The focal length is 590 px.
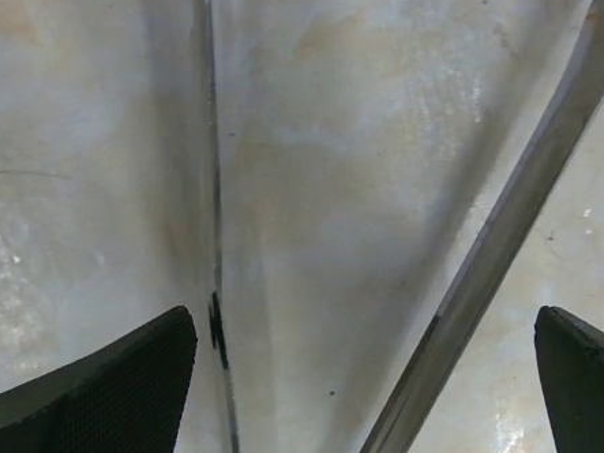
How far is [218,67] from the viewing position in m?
0.152

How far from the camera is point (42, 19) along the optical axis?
144 millimetres

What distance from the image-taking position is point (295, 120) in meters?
0.158

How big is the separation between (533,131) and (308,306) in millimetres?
83

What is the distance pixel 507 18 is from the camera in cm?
15.8

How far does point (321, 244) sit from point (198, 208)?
3.5 centimetres

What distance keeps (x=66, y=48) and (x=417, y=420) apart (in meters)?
0.145

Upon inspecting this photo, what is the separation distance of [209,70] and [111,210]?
0.144 ft

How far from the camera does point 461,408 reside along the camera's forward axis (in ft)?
0.613

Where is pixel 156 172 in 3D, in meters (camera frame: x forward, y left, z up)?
(0.156, 0.037, 0.014)

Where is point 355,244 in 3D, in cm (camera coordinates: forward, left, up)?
(16.8, -1.6, -0.5)

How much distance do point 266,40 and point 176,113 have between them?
0.029 metres

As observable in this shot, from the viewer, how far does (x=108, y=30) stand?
0.147 metres

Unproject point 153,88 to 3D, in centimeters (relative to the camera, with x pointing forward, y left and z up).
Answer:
(15.1, 3.6, 3.4)

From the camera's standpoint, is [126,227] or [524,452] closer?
[126,227]

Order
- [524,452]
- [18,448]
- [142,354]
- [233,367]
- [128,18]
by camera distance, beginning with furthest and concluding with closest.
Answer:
[524,452] > [233,367] > [128,18] > [142,354] > [18,448]

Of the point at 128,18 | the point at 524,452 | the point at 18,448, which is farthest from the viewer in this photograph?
the point at 524,452

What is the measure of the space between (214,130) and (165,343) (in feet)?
0.185

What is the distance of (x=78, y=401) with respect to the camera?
9.1 centimetres

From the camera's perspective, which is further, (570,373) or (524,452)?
(524,452)

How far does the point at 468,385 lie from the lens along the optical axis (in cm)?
18.5

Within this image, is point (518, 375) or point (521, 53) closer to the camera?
point (521, 53)

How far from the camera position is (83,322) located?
163 mm
